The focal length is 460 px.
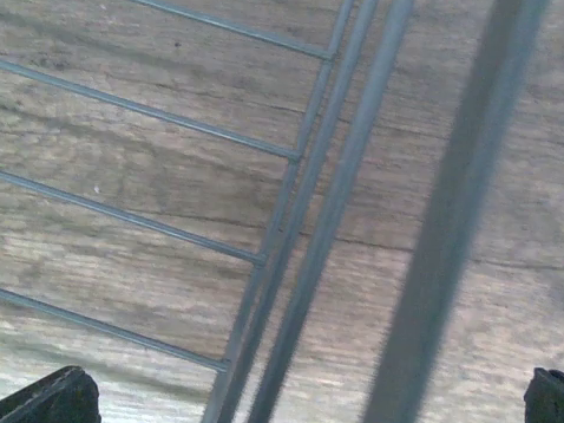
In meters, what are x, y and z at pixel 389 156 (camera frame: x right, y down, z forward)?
(0.036, -0.018, 0.153)

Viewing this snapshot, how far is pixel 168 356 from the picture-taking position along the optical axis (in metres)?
0.150

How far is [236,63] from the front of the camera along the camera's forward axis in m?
0.156

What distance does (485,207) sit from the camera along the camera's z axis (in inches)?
5.96

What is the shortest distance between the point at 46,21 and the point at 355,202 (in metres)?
0.119

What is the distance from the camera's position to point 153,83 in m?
0.156

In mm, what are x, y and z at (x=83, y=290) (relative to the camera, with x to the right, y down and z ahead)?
(-65, 26, 152)

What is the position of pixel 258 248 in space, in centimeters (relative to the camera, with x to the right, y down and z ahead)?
(-0.7, 1.2, 15.2)

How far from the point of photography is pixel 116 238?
0.153m

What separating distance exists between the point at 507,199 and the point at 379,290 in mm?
53

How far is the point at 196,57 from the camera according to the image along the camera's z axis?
0.513ft

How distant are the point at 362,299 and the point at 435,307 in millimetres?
25

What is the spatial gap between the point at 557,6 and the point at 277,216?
0.395 feet

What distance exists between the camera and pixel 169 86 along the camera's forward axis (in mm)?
156

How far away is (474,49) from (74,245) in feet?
0.488

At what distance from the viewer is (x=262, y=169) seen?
15.4cm

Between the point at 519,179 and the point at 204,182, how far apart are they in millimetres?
106

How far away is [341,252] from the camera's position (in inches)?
5.96
